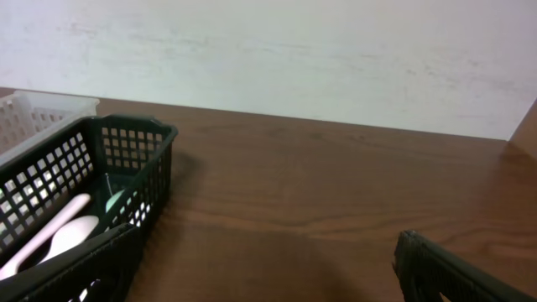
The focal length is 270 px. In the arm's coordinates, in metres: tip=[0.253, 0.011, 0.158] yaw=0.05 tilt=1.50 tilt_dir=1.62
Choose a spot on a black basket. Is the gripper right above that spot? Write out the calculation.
Black basket: at (105, 156)
Where the gripper would land: below the picture
Offset right in the picture ≈ -0.214 m
Offset up in the picture ≈ 0.246 m
Picture right, in the arm's axes = (cos(yaw), sin(yaw)) = (cos(0.05), sin(0.05)) = (0.999, 0.050)
Picture up, in the arm's axes = (-sin(yaw), cos(yaw)) = (-0.050, 0.999)
Move = offset right × picture right + offset up × picture up = -0.214 × (0.999, 0.050) + 0.246 × (-0.050, 0.999) = (-0.226, 0.235) m
New position = tip + move = (0.253, 0.011) + (-0.226, 0.235) = (0.027, 0.246) m
Length of the move = √((-0.226)² + 0.235²) = 0.326 m
Lined up (within 0.02 m)? 0.326 ≥ 0.02, so no
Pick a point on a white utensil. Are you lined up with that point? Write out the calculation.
White utensil: at (79, 201)
Where the gripper would land: below the picture
Offset right in the picture ≈ -0.218 m
Offset up in the picture ≈ 0.182 m
Picture right, in the arm's axes = (cos(yaw), sin(yaw)) = (cos(0.05), sin(0.05)) = (0.999, 0.050)
Picture up, in the arm's axes = (-sin(yaw), cos(yaw)) = (-0.050, 0.999)
Move = offset right × picture right + offset up × picture up = -0.218 × (0.999, 0.050) + 0.182 × (-0.050, 0.999) = (-0.227, 0.171) m
New position = tip + move = (0.253, 0.011) + (-0.227, 0.171) = (0.026, 0.182) m
Length of the move = √((-0.227)² + 0.171²) = 0.284 m
Lined up (within 0.02 m)? 0.284 ≥ 0.02, so no
